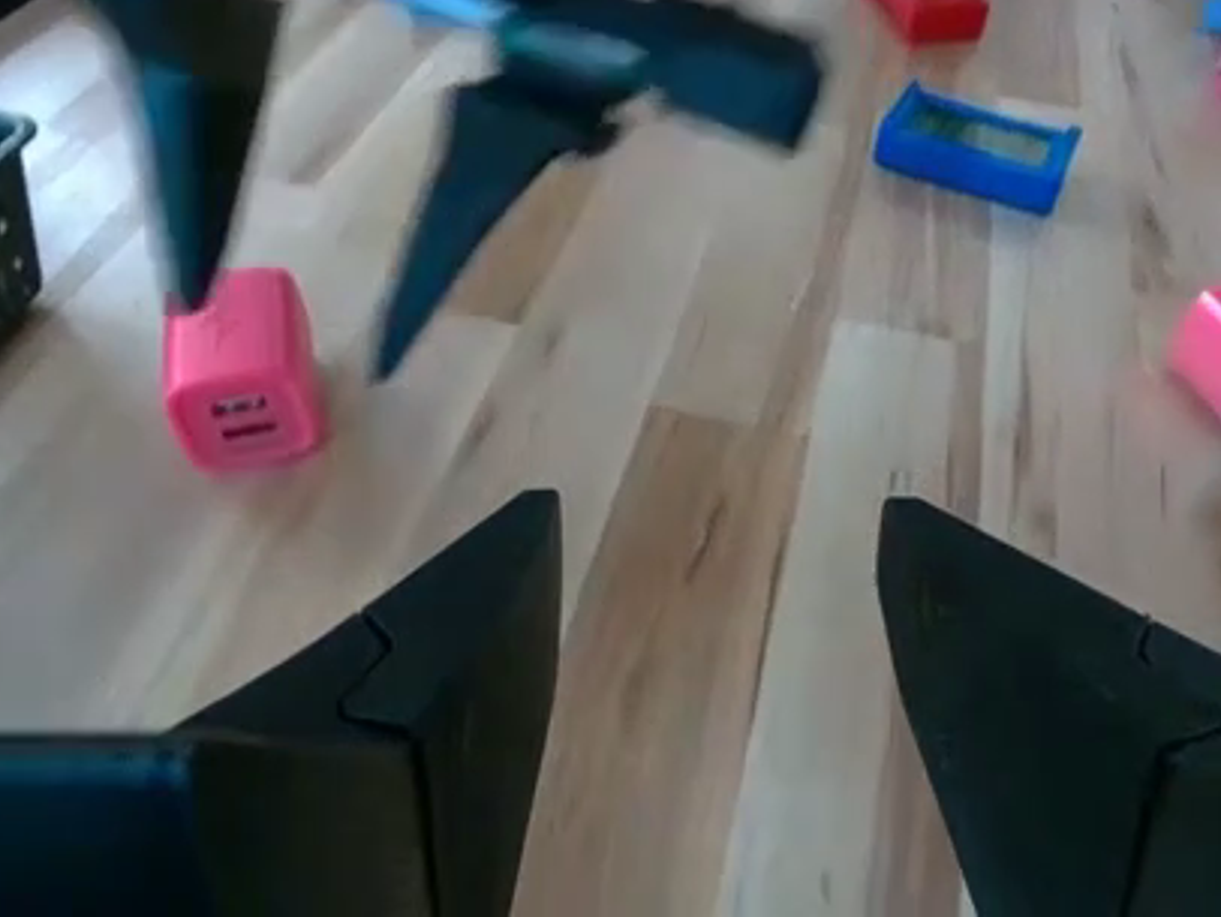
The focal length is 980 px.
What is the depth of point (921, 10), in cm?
39.9
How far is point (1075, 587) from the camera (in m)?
0.08
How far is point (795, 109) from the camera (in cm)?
16.9
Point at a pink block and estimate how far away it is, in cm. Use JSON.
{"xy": [242, 374], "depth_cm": 22.6}
